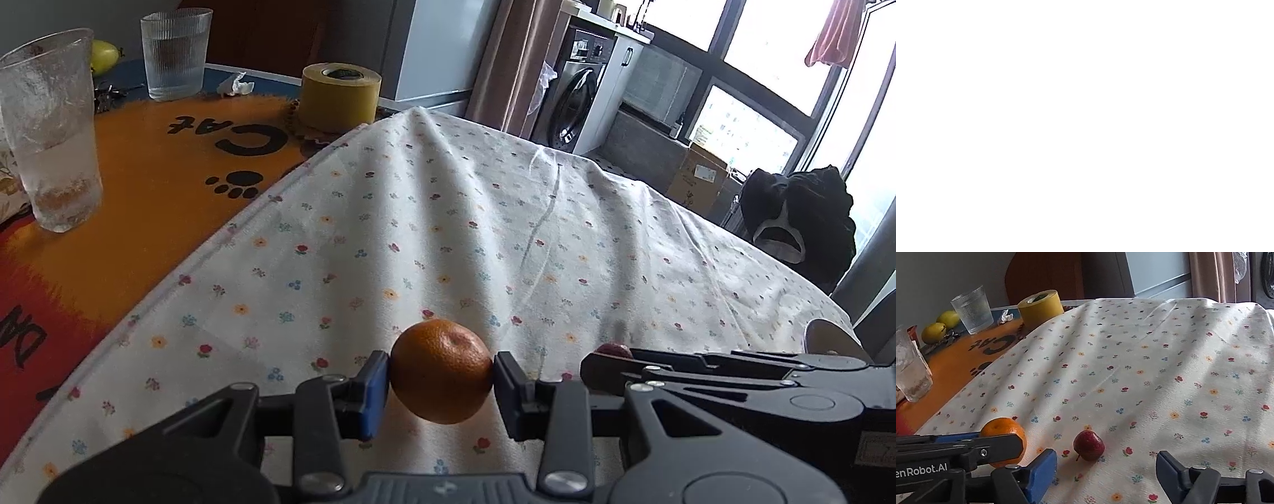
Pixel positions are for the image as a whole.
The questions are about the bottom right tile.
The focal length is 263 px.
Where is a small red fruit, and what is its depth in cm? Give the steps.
Position in the image: (1088, 445)
Edges: (1077, 434), (1100, 457)
Span in pixels = √((1100 - 1077)² + (457 - 434)²) = 33 px
Actual span ≈ 2.5 cm
Depth = focal length × actual span / span in pixels = 263 × 2.5 / 33 = 19.9 cm
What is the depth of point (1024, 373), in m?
0.32
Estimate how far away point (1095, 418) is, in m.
0.24
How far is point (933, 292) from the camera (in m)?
0.95
